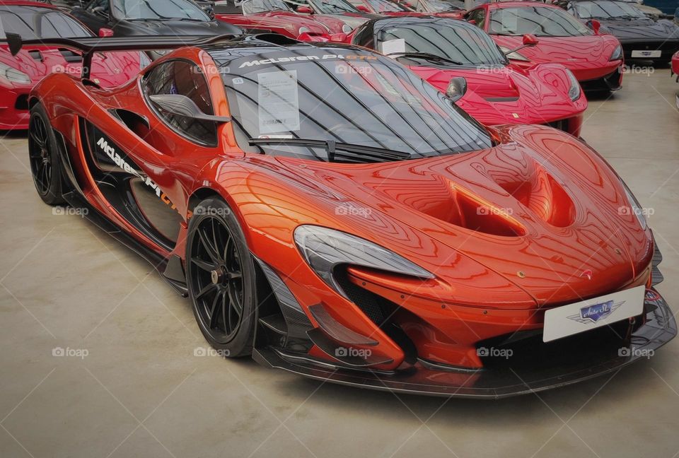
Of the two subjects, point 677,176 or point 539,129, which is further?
point 677,176

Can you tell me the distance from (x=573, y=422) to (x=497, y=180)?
103 centimetres

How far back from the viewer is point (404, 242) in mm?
2494

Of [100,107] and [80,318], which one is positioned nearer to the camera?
[80,318]

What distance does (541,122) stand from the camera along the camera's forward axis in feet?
18.6

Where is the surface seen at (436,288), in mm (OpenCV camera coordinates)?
(304, 186, 2352)

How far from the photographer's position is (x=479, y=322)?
7.69 feet

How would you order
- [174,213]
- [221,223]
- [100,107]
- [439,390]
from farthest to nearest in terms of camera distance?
[100,107] → [174,213] → [221,223] → [439,390]

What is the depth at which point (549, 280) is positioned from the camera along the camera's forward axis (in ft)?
7.93

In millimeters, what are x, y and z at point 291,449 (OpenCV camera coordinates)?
(-153, 698, 2359)

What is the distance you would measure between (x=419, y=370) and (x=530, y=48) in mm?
6891

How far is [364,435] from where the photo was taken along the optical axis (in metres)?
2.43

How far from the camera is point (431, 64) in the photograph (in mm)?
6402

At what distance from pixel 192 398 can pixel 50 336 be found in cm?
85

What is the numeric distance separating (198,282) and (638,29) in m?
9.79

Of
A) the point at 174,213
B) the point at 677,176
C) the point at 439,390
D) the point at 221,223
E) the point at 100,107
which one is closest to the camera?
the point at 439,390

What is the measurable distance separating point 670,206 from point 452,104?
1.96 metres

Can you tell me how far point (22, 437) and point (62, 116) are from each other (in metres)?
2.36

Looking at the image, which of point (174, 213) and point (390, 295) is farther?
point (174, 213)

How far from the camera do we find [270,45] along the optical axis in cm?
368

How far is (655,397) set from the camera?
8.59 feet

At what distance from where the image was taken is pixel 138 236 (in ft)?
12.0

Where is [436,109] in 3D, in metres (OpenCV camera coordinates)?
(0.46, -0.57, 3.57)
